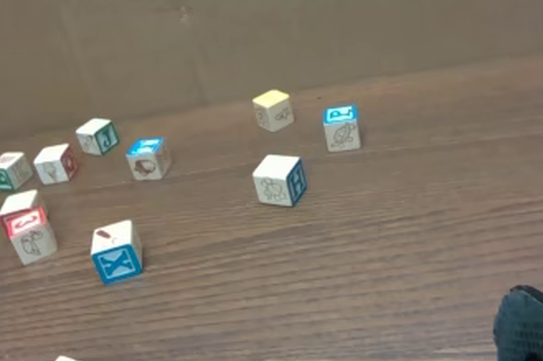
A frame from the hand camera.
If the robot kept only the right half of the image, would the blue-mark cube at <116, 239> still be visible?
No.
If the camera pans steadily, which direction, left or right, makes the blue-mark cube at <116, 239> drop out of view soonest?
Right.
